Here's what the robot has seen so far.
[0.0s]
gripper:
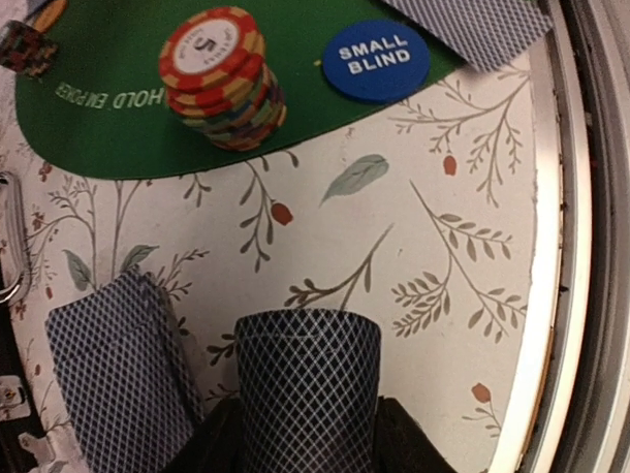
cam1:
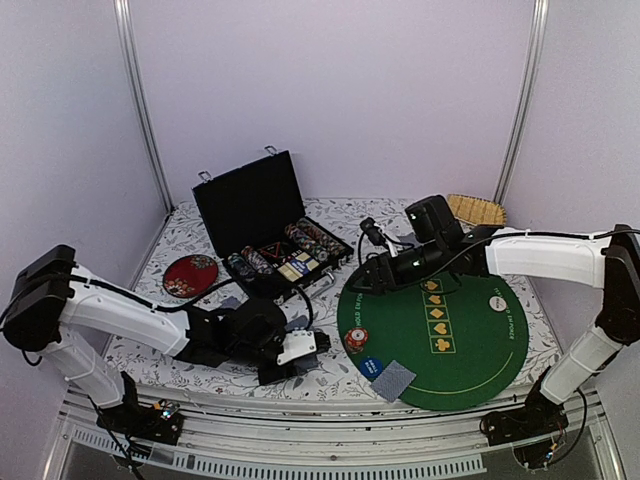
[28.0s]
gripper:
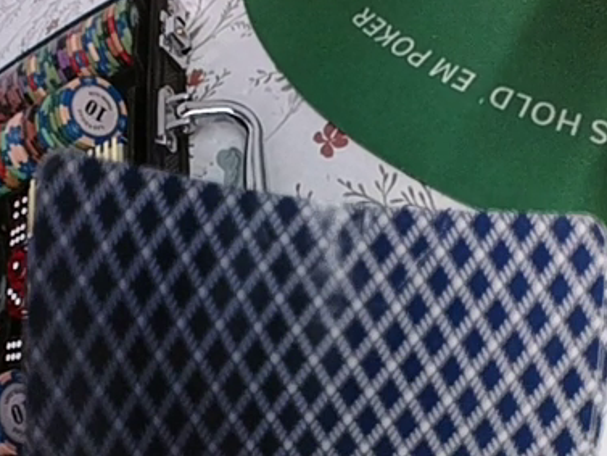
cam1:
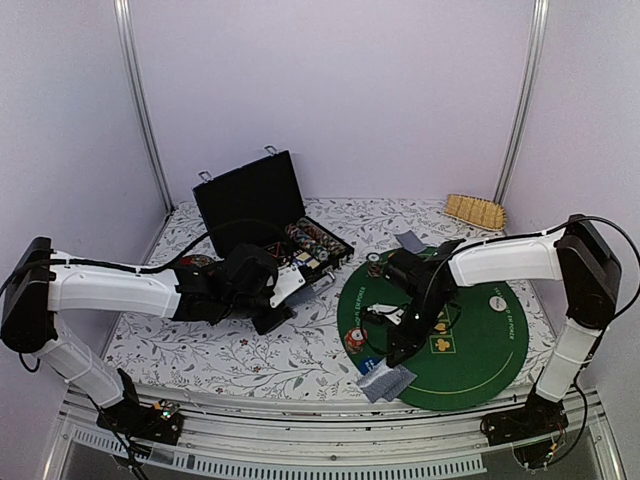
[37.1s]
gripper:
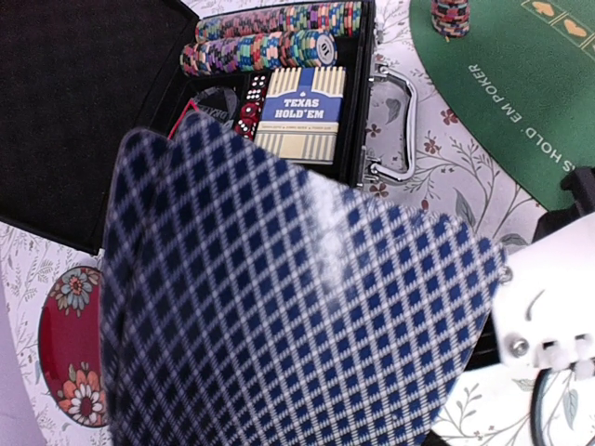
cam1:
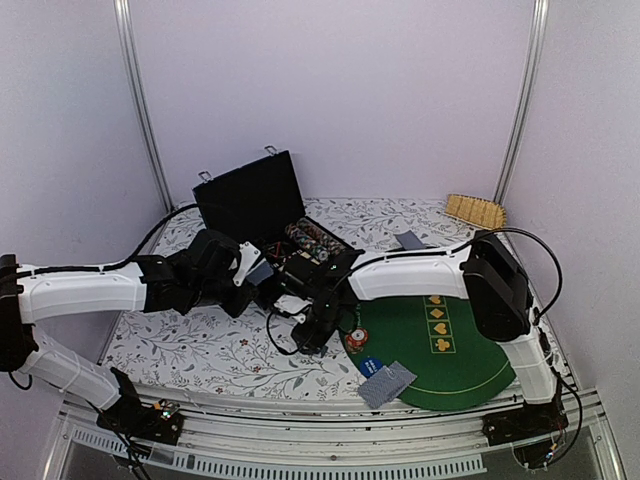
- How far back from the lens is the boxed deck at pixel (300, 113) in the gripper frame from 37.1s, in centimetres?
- 23.7 cm
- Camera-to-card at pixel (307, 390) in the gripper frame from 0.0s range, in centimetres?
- 8.1 cm
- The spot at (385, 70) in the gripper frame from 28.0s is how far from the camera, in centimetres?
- 23.5 cm
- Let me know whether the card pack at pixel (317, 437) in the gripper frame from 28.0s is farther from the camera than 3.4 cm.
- yes
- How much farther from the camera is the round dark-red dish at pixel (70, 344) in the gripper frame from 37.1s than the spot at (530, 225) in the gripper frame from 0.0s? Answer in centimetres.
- 13.5 cm
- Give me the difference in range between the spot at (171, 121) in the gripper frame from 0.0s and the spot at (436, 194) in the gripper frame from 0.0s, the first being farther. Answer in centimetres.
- 3.2 cm
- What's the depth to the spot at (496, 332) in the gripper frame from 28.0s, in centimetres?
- 5.0 cm
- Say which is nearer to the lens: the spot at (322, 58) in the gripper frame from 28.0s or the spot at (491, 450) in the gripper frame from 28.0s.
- the spot at (491, 450) in the gripper frame from 28.0s
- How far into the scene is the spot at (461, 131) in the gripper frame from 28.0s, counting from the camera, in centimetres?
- 21.1 cm
